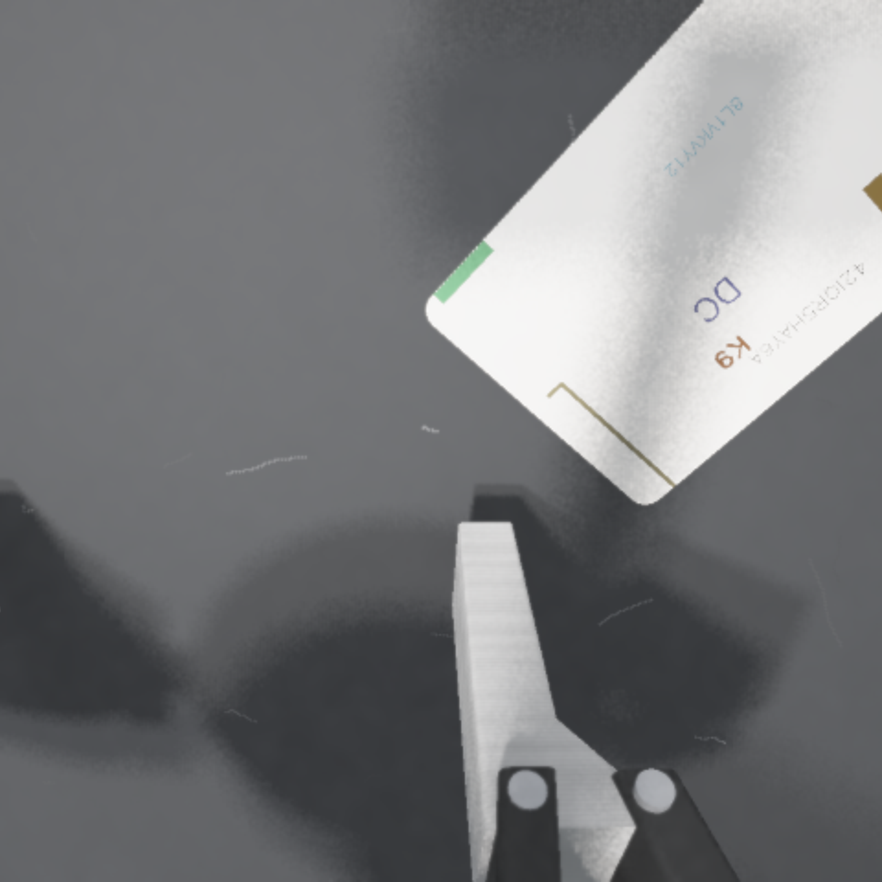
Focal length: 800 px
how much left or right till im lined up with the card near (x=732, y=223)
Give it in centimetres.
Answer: That's 8.1cm to the right.
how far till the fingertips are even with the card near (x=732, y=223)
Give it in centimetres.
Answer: Around 2.4cm to go.
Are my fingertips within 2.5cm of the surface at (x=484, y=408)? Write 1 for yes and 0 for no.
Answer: 0
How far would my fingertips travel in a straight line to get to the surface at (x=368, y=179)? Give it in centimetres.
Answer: It's 6.8cm.
